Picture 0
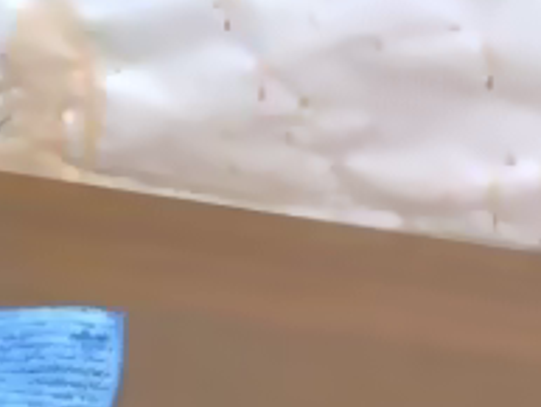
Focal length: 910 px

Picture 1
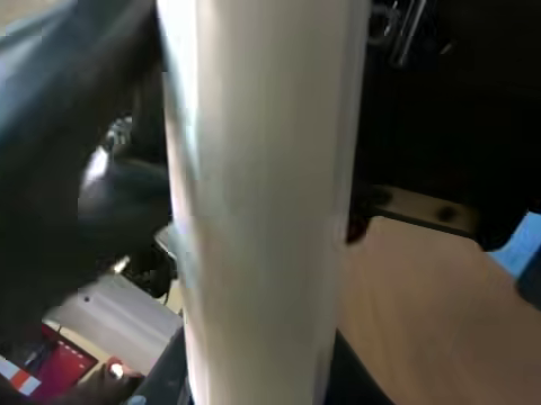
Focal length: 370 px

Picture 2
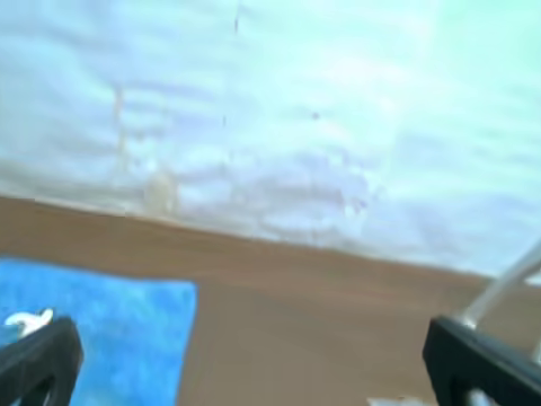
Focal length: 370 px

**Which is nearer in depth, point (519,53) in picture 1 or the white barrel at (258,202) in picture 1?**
The white barrel at (258,202) in picture 1.

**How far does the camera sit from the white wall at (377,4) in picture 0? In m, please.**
0.581m.

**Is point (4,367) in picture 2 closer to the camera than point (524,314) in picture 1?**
Yep.

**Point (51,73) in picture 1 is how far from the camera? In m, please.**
0.062m.

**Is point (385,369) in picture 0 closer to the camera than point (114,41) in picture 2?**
Yep.

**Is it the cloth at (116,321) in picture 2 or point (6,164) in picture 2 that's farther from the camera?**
Point (6,164) in picture 2.

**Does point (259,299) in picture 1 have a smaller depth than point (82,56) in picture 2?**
Yep.

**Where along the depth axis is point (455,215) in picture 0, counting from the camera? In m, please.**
0.627m.

